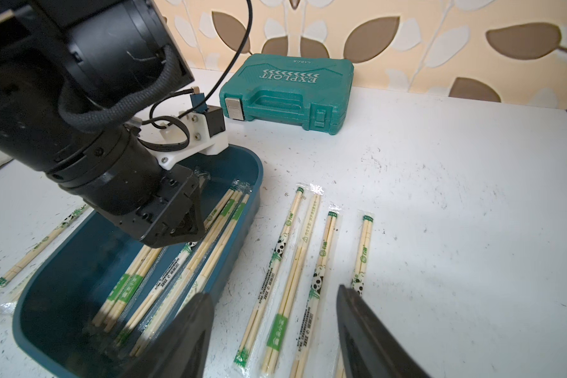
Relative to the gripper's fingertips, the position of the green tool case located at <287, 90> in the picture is higher.
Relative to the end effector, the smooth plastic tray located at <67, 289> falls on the left.
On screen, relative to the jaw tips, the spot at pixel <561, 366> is lower.
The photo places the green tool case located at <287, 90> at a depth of 40.5 centimetres.
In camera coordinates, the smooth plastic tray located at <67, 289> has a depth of 22.2 centimetres.
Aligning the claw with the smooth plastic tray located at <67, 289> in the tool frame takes 21.3 centimetres left and 10.3 centimetres down.
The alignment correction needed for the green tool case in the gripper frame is 3.0 centimetres right and 5.6 centimetres up.
